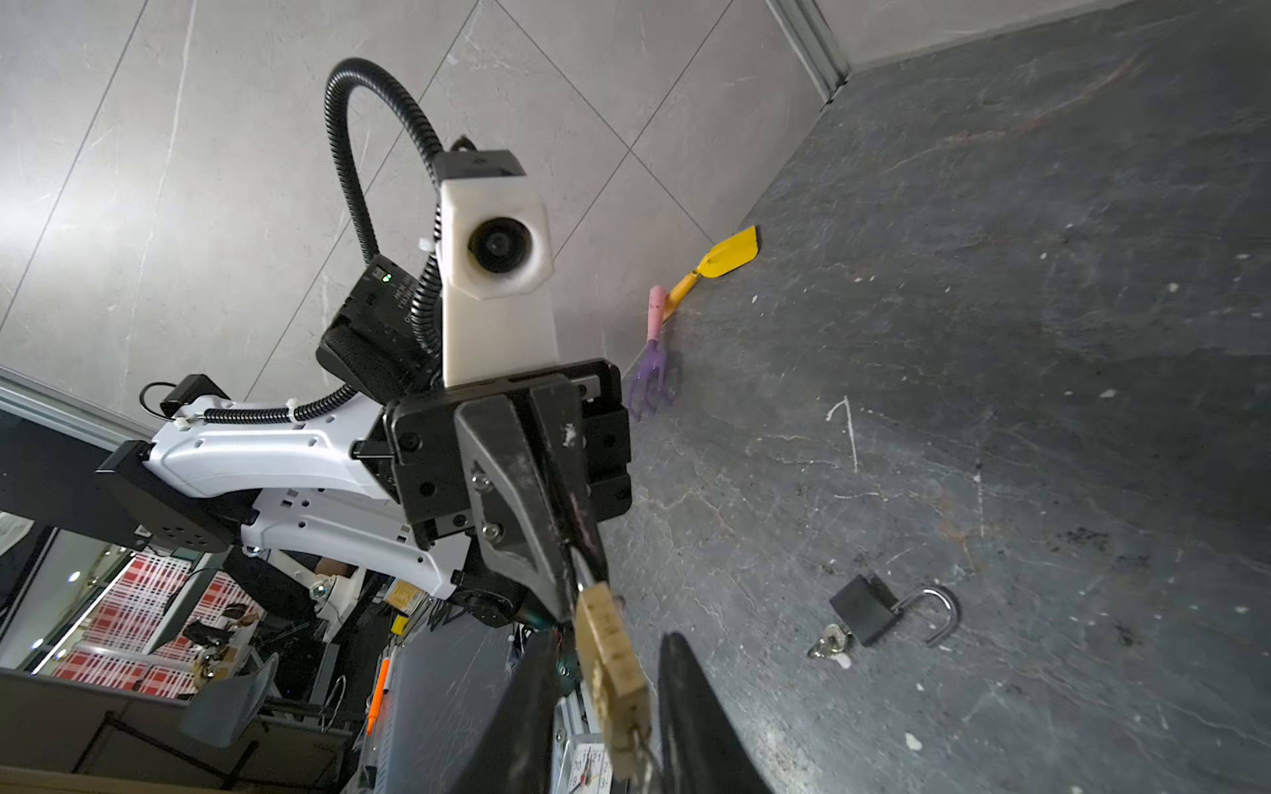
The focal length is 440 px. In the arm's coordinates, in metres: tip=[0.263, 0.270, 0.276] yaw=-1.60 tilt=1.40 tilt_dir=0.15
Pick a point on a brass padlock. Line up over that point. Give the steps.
Brass padlock: at (613, 660)
Where the gripper would land: (605, 653)
Error right in the picture ≈ 0.002 m
Error up in the picture ≈ -0.002 m
Picture right, in the arm's axes = (cos(yaw), sin(yaw)) = (cos(-1.60), sin(-1.60)) = (-0.029, -1.000)
Picture up, in the arm's axes = (-sin(yaw), cos(yaw)) = (1.000, -0.029)
Move = error right × picture right + error up × picture up = 0.002 × (-0.029, -1.000) + (-0.002) × (1.000, -0.029) = (-0.002, -0.002) m
Target = tip + move = (0.263, 0.270) + (-0.002, -0.002) = (0.261, 0.268) m
Length of the move = √((-0.002)² + (-0.002)²) = 0.003 m
Lined up before the move (within 0.02 m)? 0.003 < 0.02, so yes
